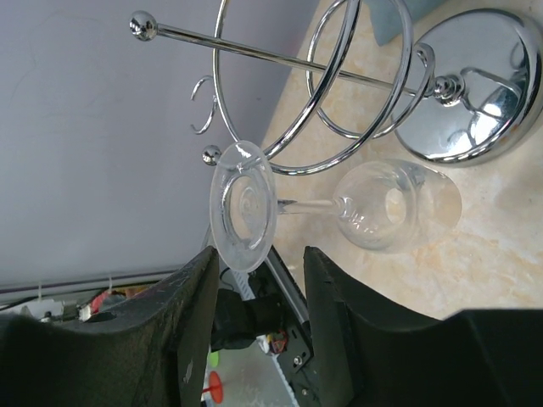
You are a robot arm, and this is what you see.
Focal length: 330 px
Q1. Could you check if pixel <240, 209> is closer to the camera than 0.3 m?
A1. Yes.

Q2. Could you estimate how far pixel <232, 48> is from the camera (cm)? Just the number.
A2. 19.2

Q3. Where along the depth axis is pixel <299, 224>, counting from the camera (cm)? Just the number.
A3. 54.6

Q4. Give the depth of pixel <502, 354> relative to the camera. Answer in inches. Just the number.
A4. 1.3

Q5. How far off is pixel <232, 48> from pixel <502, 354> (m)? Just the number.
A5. 0.197

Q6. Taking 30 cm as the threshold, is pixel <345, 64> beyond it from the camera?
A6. Yes.

